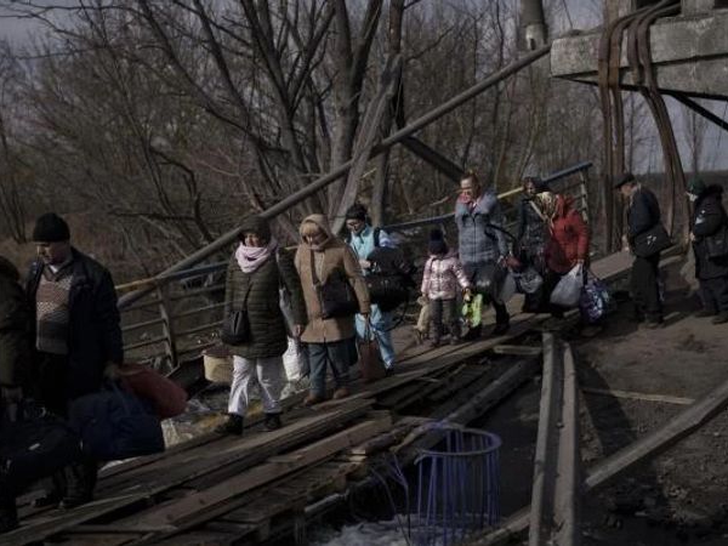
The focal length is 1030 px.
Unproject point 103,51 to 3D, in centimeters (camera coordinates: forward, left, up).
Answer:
(1886, 468, 399)

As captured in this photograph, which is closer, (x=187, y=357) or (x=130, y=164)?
(x=187, y=357)

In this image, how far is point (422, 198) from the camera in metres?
22.5

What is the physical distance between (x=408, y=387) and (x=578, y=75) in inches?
191

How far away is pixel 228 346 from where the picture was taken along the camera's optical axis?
771 cm

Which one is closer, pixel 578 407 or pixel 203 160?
pixel 578 407

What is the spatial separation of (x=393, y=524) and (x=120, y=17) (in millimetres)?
12914

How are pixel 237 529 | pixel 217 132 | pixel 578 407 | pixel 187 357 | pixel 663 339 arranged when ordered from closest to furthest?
pixel 237 529 → pixel 578 407 → pixel 663 339 → pixel 187 357 → pixel 217 132

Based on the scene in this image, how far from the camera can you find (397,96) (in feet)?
46.3

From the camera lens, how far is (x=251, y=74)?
18.5 m

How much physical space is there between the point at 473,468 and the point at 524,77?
66.6ft

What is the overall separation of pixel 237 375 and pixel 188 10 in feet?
30.9

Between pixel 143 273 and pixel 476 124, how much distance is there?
870 cm

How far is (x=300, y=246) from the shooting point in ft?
27.8

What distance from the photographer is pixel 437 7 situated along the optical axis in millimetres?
25436

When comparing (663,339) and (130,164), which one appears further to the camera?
(130,164)

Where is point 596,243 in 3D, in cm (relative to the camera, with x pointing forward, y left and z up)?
(1746, -399, 51)

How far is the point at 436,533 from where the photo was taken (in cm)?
578

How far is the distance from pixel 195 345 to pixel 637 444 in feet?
29.2

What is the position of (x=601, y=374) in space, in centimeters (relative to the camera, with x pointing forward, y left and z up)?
(911, -212, -91)

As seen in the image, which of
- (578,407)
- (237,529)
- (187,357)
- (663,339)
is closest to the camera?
(237,529)

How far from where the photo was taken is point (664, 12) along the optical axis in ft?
36.3

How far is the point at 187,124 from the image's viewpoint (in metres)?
21.7
